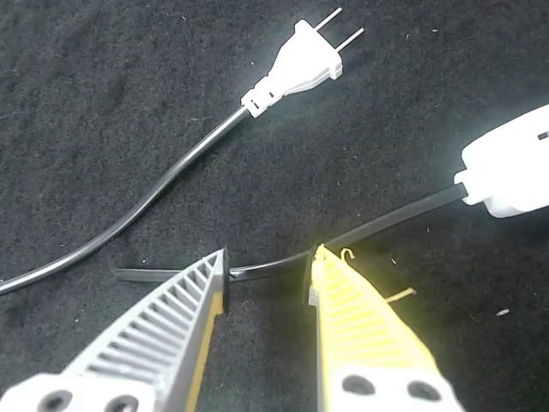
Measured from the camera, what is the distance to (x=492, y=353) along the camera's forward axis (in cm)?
13.0

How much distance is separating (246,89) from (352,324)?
4.13 inches

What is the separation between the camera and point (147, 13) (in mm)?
174

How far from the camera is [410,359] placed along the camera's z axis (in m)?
0.079

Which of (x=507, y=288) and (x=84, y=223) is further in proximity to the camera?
(x=84, y=223)

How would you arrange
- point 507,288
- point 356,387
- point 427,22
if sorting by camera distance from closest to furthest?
point 356,387, point 507,288, point 427,22

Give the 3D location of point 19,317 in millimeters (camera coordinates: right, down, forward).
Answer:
(-99, 47, 157)

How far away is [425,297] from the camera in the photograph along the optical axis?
13.6cm

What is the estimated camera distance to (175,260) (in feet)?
0.497

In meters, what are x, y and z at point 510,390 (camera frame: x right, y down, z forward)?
(0.080, 0.062, 0.127)

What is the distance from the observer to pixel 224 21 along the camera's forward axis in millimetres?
168

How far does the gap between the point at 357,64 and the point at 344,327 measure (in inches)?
4.22

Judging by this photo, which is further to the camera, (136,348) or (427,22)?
(427,22)

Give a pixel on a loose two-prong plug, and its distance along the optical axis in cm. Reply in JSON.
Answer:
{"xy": [304, 55], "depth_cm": 14.7}

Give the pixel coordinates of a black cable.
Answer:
(377, 223)

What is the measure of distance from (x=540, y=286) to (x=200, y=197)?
0.125 metres

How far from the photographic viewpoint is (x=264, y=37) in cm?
16.3

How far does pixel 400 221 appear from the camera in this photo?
0.457 ft

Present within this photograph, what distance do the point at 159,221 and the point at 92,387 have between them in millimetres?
89
